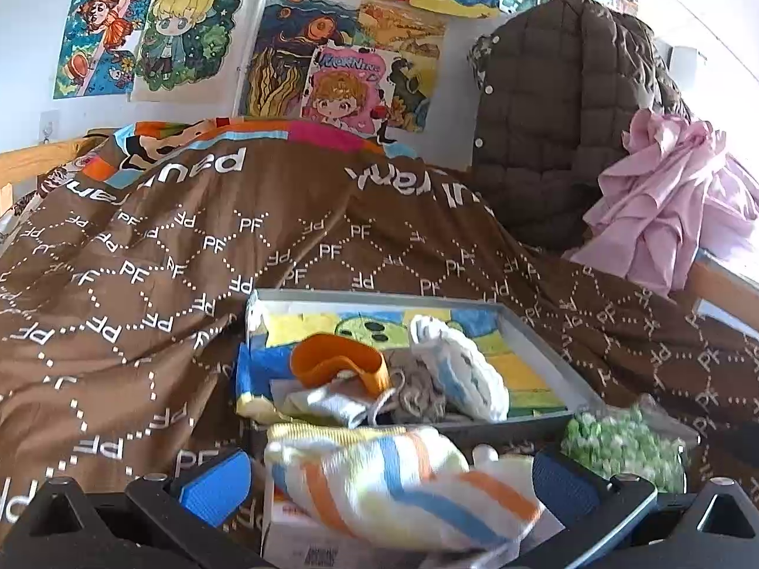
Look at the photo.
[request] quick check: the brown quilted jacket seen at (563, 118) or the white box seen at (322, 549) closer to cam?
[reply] the white box
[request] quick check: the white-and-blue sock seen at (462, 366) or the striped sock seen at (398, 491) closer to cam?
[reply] the striped sock
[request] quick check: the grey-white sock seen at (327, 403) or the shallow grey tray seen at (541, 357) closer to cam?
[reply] the grey-white sock
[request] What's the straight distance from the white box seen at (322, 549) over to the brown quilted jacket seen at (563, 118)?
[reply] about 933 millimeters
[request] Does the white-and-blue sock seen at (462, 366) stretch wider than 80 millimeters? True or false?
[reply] false
